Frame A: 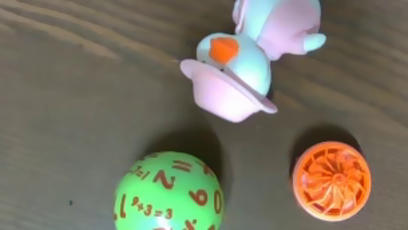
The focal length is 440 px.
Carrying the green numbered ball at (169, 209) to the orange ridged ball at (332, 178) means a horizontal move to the right in the frame.
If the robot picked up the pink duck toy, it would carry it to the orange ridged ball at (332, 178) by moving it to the right in the frame.
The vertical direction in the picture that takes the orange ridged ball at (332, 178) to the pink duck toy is up.
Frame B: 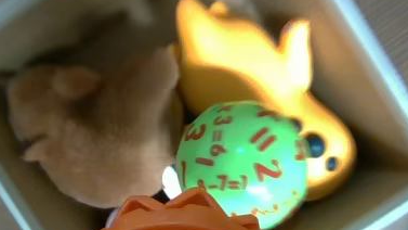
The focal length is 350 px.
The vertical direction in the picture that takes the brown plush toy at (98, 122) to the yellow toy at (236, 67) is up.
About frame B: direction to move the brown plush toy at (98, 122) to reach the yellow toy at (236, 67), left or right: right
